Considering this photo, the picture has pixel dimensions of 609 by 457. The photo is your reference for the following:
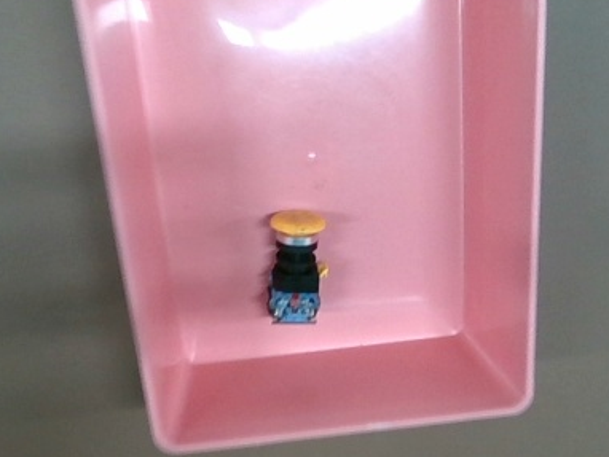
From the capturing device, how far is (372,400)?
0.416 m

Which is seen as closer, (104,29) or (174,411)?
(104,29)

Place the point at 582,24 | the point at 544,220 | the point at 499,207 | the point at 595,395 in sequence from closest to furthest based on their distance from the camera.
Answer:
the point at 499,207 → the point at 582,24 → the point at 544,220 → the point at 595,395

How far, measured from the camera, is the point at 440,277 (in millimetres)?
474

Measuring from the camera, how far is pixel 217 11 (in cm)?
40.9

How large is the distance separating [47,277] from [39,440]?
0.141 meters

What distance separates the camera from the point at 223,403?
423 mm

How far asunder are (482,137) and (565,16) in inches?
4.08

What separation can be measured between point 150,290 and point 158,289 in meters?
0.021

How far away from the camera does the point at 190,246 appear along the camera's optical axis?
45.0 centimetres

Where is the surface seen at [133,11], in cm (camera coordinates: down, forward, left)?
(-14.2, 40.4, 11.2)

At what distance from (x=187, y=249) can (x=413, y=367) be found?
187 millimetres

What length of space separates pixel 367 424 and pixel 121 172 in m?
0.219

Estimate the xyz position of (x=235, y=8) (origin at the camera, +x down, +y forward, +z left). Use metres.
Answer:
(-0.144, 0.410, 0.046)

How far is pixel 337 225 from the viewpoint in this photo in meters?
0.456

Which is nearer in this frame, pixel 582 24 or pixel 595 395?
pixel 582 24

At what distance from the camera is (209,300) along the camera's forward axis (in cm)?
46.3

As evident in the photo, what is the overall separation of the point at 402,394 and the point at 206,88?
24.8 centimetres

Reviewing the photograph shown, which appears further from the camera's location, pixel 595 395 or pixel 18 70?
pixel 595 395

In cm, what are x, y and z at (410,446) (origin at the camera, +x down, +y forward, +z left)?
(18.3, 51.2, -8.8)

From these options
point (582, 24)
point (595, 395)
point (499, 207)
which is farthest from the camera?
point (595, 395)

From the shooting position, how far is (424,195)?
45.5cm

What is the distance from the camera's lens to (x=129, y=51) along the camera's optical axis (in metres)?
0.400
